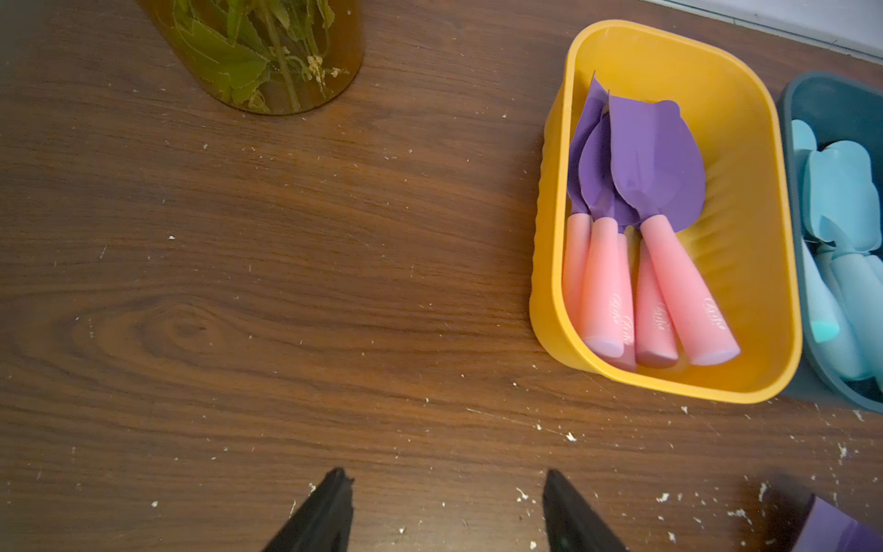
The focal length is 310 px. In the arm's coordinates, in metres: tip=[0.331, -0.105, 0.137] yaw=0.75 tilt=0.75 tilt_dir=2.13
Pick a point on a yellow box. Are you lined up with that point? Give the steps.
Yellow box: pixel (754, 215)
Going straight down, the gripper lands at: (411, 417)
Error right in the image ≈ 0.249 m
Error up in the image ≈ 0.133 m
Image right, in the arm's axes = (cos(yaw), sin(yaw)) = (cos(0.75), sin(0.75)) = (0.732, 0.682)
Image up, in the arm's axes = (-sin(yaw), cos(yaw)) = (-0.682, 0.732)
Move = error right × image right + error up × image up = 0.249 × (0.732, 0.682) + 0.133 × (-0.682, 0.732) = (0.092, 0.267) m
New position = tip + move = (0.331, -0.105) + (0.092, 0.267) = (0.423, 0.162) m
Distance to move = √(0.092² + 0.267²) = 0.282 m
Lined up (within 0.02 m)? 0.282 ≥ 0.02, so no
